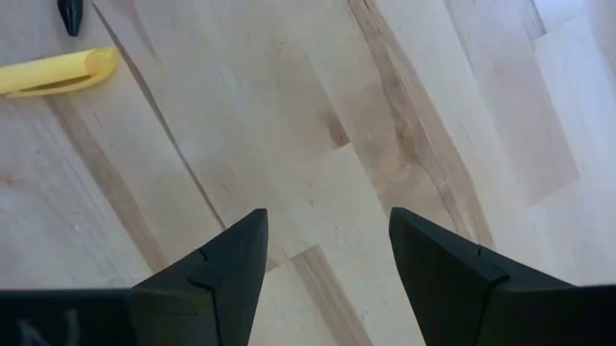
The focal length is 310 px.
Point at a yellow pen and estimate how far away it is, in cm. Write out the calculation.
Position in the image: (58, 71)
Opposite edges: (56, 55), (63, 92)
Size in pixels = √((63 - 56)² + (92 - 55)²) = 38 px
Actual size ≈ 1.7 cm
Depth = focal length × actual size / size in pixels = 310 × 1.7 / 38 = 13.9 cm
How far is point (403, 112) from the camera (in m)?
0.184
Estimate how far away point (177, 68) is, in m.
0.162
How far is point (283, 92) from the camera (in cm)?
17.2
